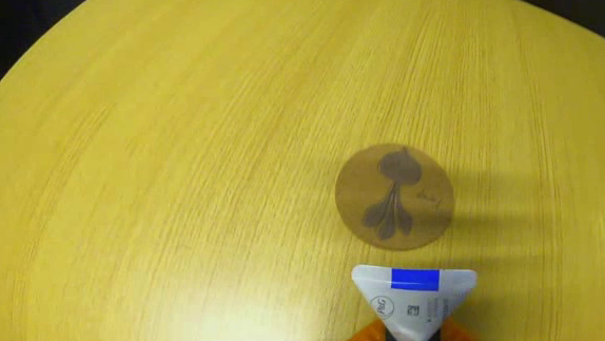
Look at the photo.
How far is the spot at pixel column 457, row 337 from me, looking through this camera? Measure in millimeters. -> Roughly 109 millimeters from the viewpoint.
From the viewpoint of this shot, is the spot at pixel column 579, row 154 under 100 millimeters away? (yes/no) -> no
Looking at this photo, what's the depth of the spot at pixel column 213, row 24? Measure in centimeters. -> The spot at pixel column 213, row 24 sits about 33.8 centimeters away.
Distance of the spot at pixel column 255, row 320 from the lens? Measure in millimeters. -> The camera is 188 millimeters from the spot at pixel column 255, row 320.
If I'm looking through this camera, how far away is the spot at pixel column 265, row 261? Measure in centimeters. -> It's about 20.8 centimeters away.
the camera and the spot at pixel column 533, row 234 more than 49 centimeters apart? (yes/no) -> no
